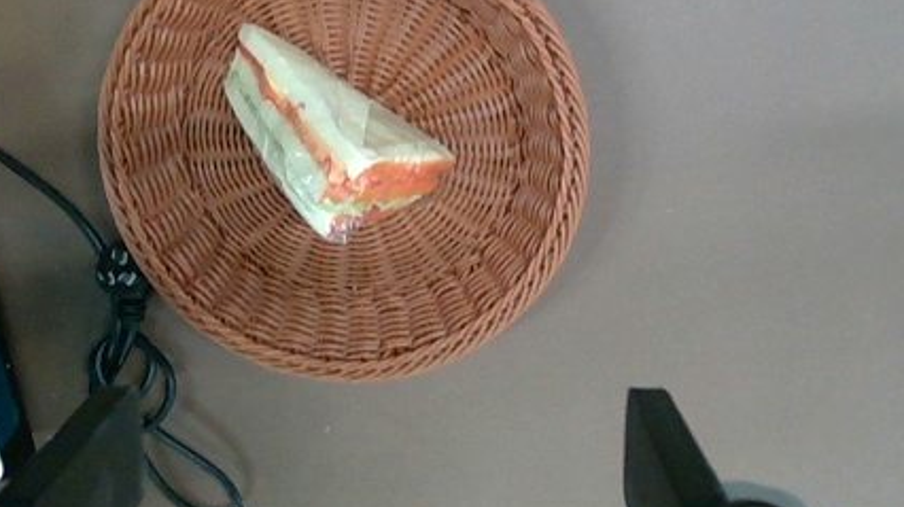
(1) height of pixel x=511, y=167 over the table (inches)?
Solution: 0.7
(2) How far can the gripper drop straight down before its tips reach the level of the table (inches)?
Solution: 14.9
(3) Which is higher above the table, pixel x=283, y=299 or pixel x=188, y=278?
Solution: pixel x=188, y=278
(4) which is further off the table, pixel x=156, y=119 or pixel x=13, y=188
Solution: pixel x=156, y=119
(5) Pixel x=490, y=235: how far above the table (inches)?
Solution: 0.7
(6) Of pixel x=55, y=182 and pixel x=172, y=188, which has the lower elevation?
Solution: pixel x=55, y=182
